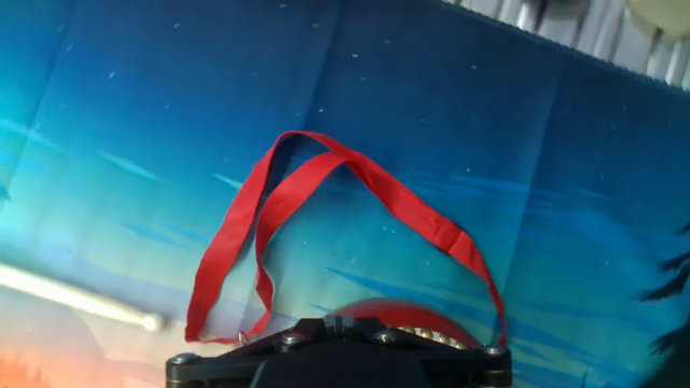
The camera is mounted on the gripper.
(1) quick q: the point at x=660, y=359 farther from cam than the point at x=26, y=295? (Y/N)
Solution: Y.
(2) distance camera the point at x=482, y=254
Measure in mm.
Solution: 451 mm.
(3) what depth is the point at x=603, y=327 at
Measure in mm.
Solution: 464 mm.
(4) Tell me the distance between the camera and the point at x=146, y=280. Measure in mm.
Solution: 416 mm.
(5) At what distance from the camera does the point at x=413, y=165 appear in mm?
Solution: 445 mm.
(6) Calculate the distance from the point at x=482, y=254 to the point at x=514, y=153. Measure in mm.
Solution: 100 mm.
